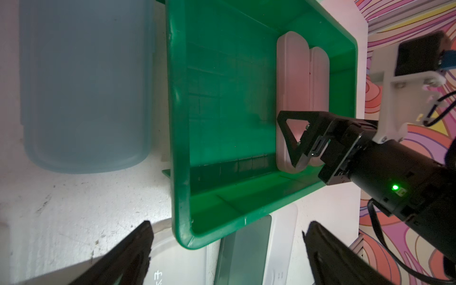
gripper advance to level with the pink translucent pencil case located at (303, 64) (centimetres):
23.5
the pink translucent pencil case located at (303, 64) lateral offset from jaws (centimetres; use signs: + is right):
+12.8
